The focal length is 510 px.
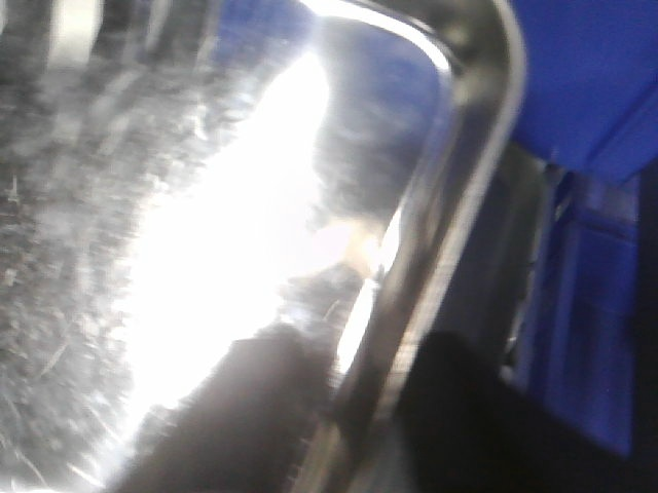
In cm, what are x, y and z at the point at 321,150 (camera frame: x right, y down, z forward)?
(-0.3, -2.5, 16.3)

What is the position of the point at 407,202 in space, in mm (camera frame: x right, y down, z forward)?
(24, -8, 157)

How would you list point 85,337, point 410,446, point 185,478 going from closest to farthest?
point 185,478, point 410,446, point 85,337

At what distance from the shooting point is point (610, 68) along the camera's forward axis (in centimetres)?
21.3

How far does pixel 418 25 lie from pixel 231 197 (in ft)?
0.271

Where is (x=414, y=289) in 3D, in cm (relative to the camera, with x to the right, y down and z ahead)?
(2.4, 1.7, 14.2)

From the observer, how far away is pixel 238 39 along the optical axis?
169mm

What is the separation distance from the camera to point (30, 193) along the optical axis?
0.153 metres

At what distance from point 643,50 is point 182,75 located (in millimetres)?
178

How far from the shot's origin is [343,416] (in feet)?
0.446

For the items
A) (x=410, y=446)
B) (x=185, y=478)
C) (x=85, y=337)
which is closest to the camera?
(x=185, y=478)

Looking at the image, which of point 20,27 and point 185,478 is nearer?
point 185,478

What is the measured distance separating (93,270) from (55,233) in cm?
1.6

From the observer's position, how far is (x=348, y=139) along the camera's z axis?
164mm

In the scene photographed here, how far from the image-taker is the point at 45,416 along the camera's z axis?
137 mm

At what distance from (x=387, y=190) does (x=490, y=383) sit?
0.081 meters

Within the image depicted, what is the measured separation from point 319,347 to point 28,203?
3.78 inches

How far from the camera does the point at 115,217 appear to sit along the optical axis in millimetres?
154

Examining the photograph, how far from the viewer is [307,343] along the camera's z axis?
145 millimetres

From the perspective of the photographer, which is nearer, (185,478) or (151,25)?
(185,478)

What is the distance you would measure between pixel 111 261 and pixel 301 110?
0.245 ft

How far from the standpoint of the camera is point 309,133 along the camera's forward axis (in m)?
0.165

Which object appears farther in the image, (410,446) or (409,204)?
(409,204)
